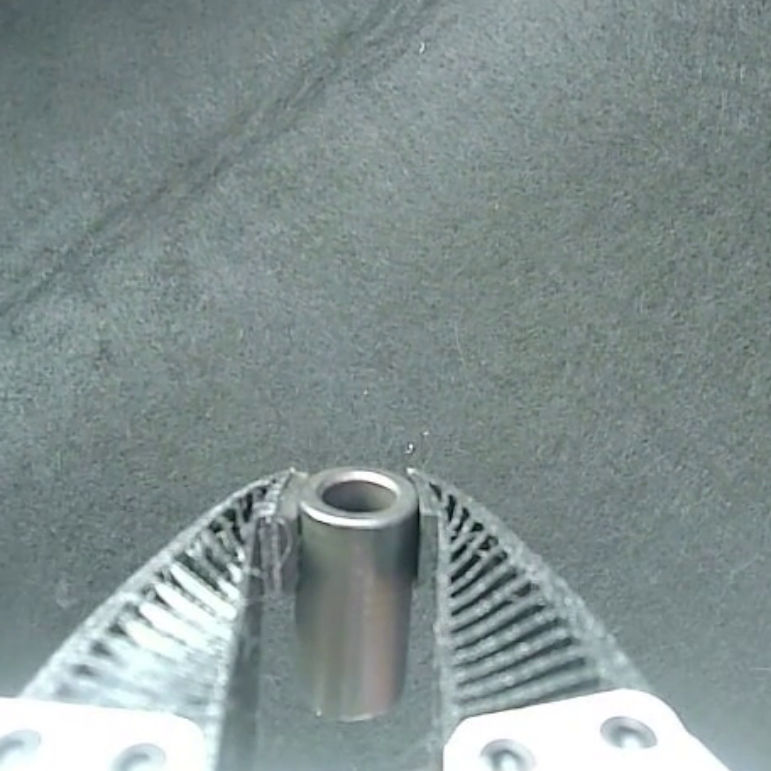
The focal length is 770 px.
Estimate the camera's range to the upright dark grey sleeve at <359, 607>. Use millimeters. 121
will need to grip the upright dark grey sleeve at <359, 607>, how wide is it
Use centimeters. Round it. 2
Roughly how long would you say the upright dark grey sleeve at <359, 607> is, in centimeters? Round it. 4
